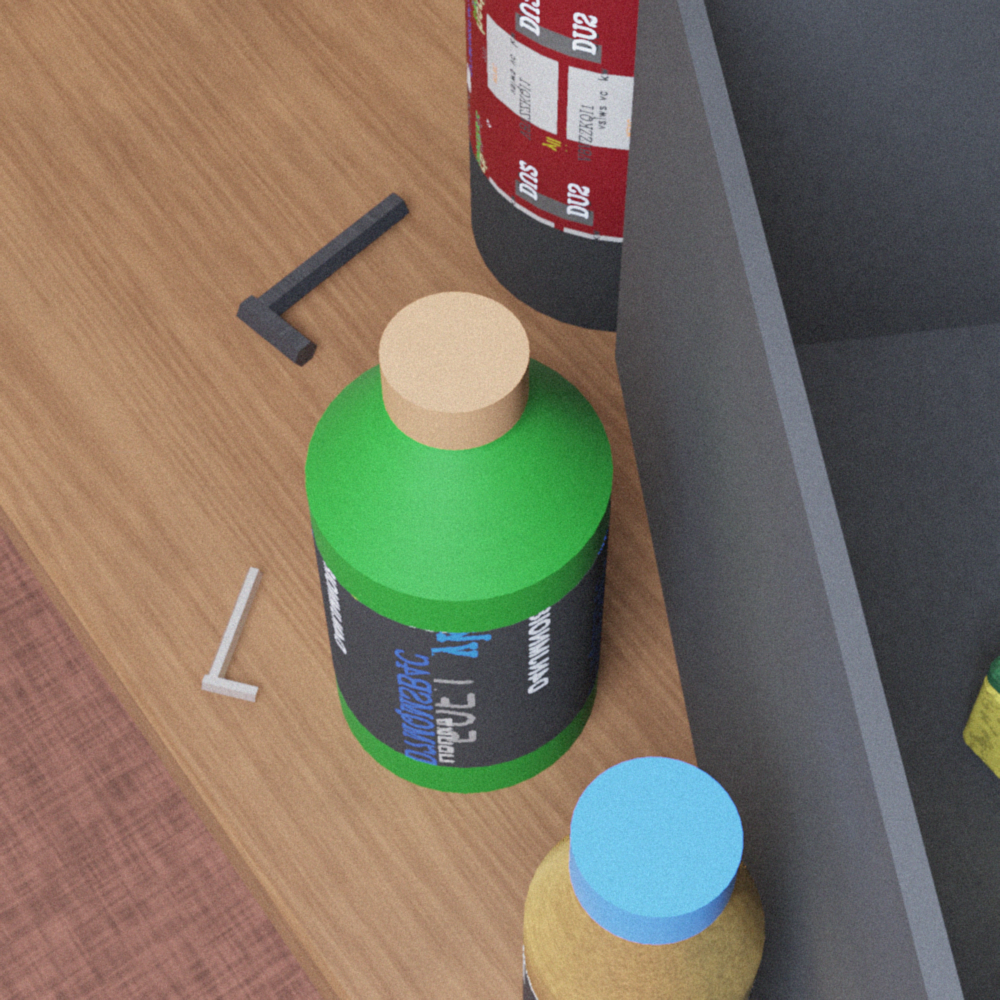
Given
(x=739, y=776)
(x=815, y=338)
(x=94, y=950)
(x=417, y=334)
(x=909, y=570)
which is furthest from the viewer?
(x=94, y=950)

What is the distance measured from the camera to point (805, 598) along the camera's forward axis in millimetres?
363

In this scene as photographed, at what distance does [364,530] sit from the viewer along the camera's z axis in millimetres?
432

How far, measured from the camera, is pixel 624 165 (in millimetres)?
529

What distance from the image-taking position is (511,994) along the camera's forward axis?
484 millimetres

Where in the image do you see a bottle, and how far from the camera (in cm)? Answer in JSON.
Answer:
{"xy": [462, 549], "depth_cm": 42.7}

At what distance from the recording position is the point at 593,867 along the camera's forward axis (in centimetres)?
35.8

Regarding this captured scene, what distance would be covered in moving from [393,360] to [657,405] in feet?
0.384

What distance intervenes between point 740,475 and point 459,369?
60 mm

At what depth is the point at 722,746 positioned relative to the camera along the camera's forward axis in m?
0.473

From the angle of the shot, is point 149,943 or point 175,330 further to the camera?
point 149,943

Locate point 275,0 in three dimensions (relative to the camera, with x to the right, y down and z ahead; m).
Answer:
(-0.072, -0.159, 0.660)

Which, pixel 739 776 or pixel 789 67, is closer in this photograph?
pixel 739 776

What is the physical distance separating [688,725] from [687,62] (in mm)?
179

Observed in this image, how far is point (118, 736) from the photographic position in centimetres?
125.7

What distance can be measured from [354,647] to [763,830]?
0.335 feet

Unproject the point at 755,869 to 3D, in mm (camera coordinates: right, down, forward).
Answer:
(55, 80, 448)

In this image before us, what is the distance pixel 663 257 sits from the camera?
1.564 ft
